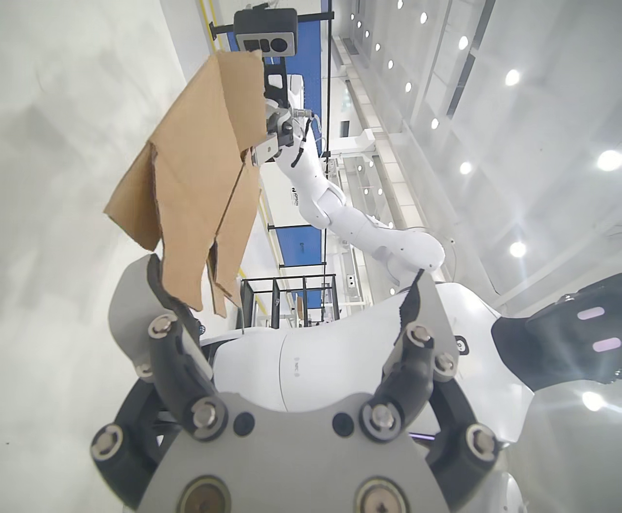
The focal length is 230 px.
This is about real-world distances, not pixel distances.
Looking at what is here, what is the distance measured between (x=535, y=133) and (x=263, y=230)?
4.22 m

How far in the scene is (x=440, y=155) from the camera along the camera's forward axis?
4.62 meters

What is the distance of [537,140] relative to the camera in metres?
2.97

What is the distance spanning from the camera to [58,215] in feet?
0.68

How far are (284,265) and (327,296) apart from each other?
71.69 inches

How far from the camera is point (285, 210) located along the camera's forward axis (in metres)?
4.18

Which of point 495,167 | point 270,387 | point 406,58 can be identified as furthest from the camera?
point 406,58

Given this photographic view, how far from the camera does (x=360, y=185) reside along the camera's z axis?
19.950 feet

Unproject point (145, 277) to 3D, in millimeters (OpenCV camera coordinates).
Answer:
(-64, 7, 96)

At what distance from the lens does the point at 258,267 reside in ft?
11.45

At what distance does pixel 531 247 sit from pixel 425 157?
2.69m

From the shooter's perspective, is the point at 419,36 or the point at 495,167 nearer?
the point at 495,167

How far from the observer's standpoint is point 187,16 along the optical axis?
5.591 feet

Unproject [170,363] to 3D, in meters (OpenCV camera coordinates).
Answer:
(-0.040, 0.032, 0.072)

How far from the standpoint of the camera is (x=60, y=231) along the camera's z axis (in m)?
0.21

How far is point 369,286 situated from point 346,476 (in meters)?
5.54

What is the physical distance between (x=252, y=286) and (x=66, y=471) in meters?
2.83

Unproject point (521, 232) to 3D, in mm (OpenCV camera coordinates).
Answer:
(3486, -445, 3433)

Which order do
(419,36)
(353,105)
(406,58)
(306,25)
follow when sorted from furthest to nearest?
(353,105), (406,58), (419,36), (306,25)

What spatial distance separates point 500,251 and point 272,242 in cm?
401.2

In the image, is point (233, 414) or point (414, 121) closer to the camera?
point (233, 414)

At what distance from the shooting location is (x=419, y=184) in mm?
5087

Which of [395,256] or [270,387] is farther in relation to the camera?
[395,256]
